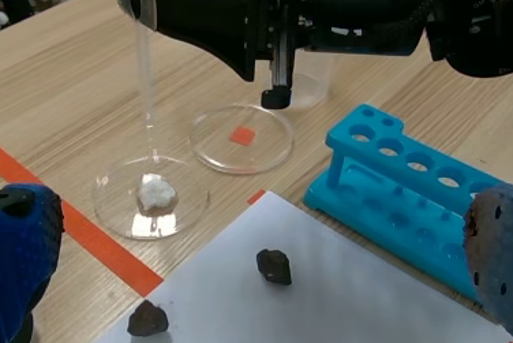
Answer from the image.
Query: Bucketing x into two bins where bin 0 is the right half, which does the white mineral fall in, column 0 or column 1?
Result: Column 1.
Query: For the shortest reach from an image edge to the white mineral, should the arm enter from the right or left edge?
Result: Left.
